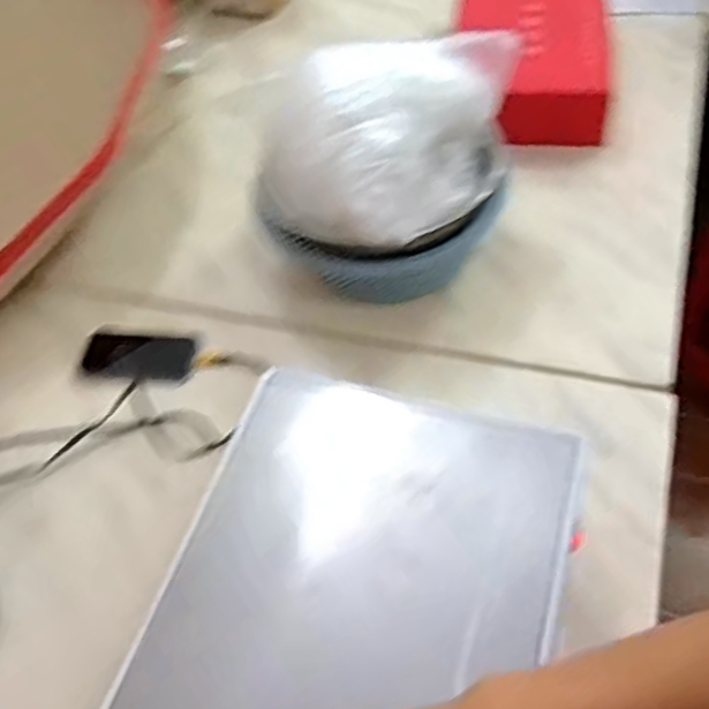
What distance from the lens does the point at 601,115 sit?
3.502 ft

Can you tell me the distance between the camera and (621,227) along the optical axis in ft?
3.262

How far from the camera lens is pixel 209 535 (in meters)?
0.647

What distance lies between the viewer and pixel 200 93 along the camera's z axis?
133.9 centimetres

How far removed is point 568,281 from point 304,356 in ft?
1.130

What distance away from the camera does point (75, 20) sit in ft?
5.036

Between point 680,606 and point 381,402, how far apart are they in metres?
0.946

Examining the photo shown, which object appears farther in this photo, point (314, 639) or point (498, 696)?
point (314, 639)

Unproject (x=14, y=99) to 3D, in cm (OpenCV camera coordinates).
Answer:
(-65.3, -49.2, 150.8)

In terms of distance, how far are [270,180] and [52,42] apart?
2.956 feet

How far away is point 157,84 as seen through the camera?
1304 millimetres

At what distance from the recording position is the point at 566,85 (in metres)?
1.102

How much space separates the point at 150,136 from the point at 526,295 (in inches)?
26.95

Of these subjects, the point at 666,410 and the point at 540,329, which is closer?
the point at 666,410

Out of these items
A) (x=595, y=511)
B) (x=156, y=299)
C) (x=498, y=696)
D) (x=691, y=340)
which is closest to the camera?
(x=498, y=696)

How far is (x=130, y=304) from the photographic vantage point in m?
1.022

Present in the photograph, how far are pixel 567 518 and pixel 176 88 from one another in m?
1.032

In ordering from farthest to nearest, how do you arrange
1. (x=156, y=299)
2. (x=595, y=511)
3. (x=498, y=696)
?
(x=156, y=299) → (x=595, y=511) → (x=498, y=696)

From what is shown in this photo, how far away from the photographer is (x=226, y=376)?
0.911 m

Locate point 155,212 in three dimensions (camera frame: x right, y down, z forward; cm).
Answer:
(-28.3, -20.3, 110.6)

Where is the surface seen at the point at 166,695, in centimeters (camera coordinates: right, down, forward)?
(-14.2, 26.0, 59.3)

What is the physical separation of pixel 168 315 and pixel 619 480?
0.588 meters

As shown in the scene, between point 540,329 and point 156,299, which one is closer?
point 540,329
